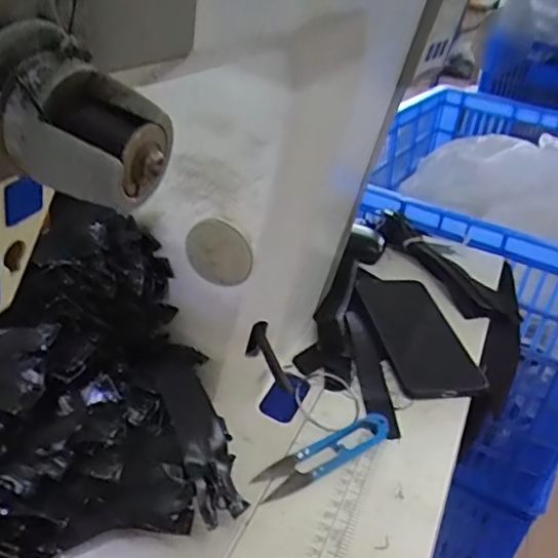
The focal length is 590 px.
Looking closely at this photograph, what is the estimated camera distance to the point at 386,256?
705 millimetres

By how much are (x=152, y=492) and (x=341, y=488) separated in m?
0.141

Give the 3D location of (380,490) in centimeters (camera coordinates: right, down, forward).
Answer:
(7.2, 15.0, 42.1)

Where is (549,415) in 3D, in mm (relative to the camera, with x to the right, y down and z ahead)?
(371, 188, 814)

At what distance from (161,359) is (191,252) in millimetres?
75

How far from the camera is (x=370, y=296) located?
620mm

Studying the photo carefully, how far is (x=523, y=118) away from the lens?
4.941 ft

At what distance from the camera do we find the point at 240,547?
37.6 cm

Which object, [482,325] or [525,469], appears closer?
[482,325]

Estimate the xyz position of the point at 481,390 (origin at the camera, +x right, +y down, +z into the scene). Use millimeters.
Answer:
(175, 96, 513)

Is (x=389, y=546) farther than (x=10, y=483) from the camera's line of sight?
Yes

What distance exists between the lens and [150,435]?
1.168ft

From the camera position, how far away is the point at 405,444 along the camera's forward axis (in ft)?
1.492

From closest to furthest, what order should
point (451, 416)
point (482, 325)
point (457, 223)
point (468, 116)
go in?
1. point (451, 416)
2. point (482, 325)
3. point (457, 223)
4. point (468, 116)

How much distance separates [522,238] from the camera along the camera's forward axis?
729mm

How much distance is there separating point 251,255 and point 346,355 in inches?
7.63

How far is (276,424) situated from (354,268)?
245mm

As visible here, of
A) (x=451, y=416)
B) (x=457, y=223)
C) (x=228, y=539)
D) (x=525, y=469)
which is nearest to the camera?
(x=228, y=539)

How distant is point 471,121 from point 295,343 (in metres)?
1.452

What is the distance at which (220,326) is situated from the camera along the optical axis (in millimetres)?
419

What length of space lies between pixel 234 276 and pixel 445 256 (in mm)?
408

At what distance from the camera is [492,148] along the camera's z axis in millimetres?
1279

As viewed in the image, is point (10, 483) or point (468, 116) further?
point (468, 116)
